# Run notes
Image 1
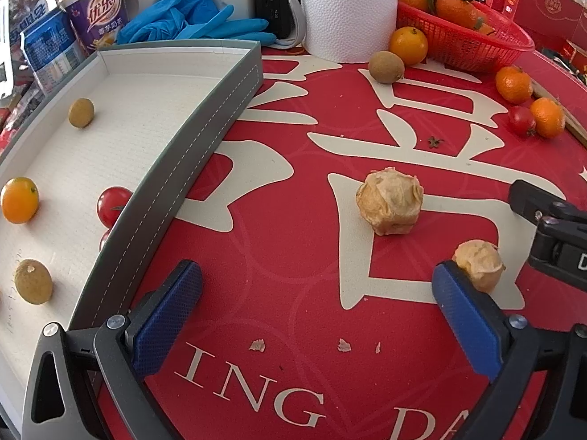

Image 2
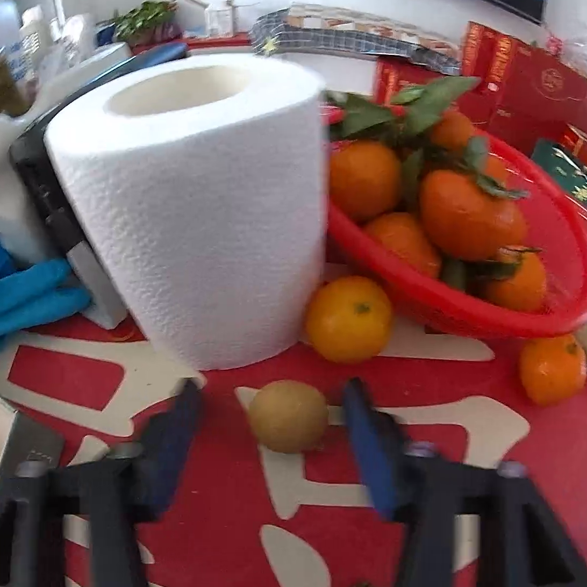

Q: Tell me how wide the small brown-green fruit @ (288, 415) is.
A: ~2.7 cm
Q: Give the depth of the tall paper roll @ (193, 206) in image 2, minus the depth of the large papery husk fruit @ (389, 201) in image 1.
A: -3.9 cm
